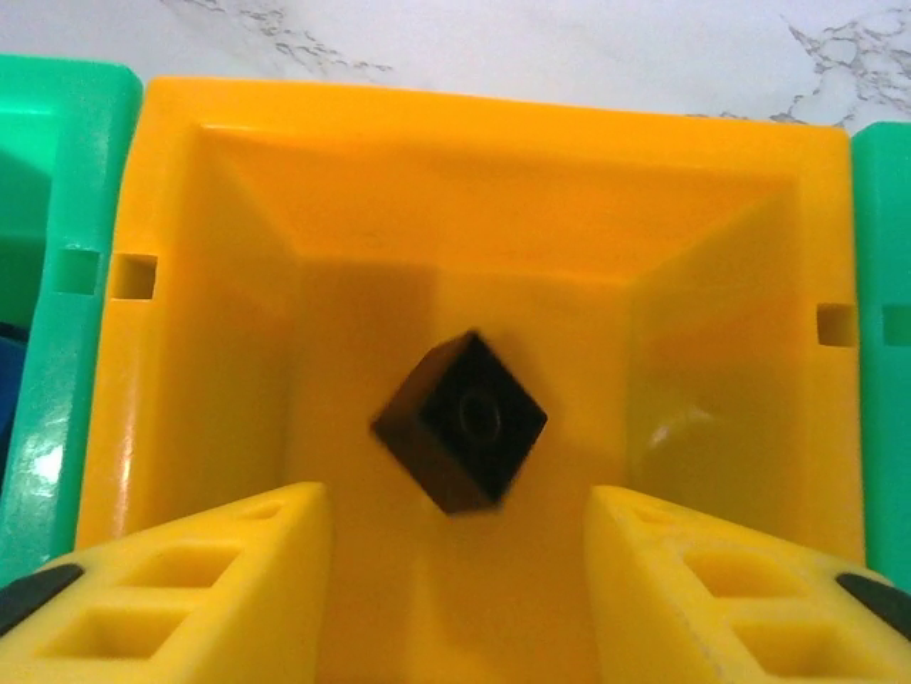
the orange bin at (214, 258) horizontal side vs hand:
left
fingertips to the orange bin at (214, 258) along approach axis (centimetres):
2.6
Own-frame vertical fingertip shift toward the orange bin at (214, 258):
up
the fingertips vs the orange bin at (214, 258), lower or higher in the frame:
lower
